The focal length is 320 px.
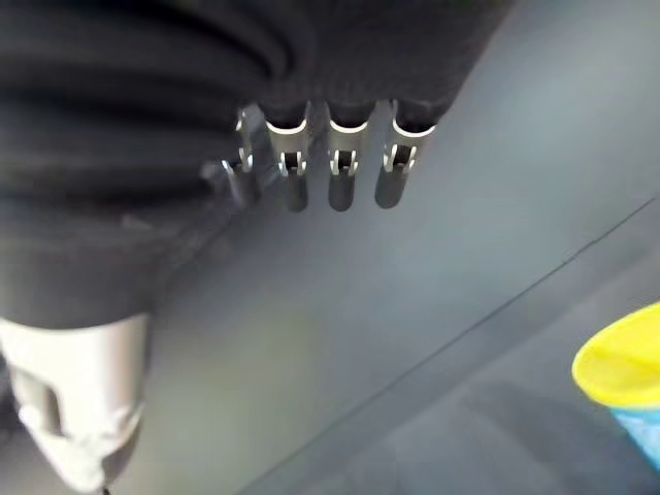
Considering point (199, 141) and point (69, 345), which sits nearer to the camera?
point (199, 141)

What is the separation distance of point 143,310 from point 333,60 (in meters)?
0.094

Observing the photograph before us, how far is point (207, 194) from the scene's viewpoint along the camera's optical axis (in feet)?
0.259

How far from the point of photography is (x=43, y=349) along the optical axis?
0.338 feet

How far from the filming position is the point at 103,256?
3.22 inches

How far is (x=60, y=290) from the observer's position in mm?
87

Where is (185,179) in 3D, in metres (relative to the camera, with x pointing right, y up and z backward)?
(-0.026, 0.016, -0.065)

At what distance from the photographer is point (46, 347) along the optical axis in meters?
0.103

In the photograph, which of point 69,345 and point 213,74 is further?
point 69,345

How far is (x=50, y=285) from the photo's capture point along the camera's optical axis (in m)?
0.085

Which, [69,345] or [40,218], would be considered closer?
[40,218]

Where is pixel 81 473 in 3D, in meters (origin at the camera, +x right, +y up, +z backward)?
(-0.113, -0.103, -0.158)

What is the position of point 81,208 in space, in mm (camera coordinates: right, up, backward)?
(-44, 10, -62)

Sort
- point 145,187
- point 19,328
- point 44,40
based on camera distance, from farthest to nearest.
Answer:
point 19,328 > point 145,187 > point 44,40

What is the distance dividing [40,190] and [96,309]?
1.96 inches

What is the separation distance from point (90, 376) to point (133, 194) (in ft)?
0.289

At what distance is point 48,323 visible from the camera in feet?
0.314

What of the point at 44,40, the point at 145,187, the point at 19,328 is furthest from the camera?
the point at 19,328

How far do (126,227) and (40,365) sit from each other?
0.243 feet

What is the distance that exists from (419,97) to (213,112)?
0.144 ft

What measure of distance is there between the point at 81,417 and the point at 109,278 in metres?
0.083

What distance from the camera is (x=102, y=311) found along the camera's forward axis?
9.9 centimetres

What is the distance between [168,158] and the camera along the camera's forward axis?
0.059 m
